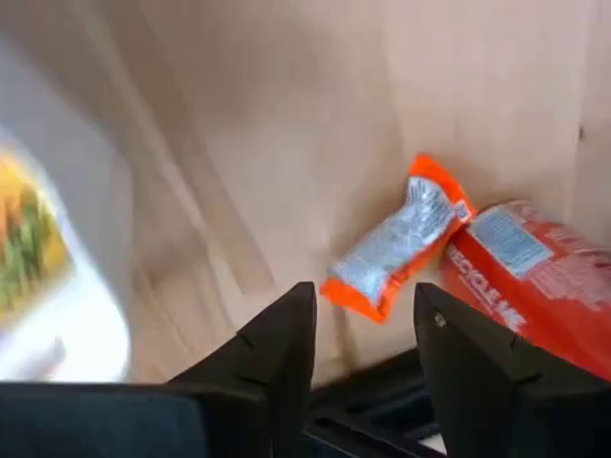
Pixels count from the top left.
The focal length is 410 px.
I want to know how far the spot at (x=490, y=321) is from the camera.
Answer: 0.079 metres.
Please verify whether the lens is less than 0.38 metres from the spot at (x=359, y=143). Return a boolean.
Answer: true
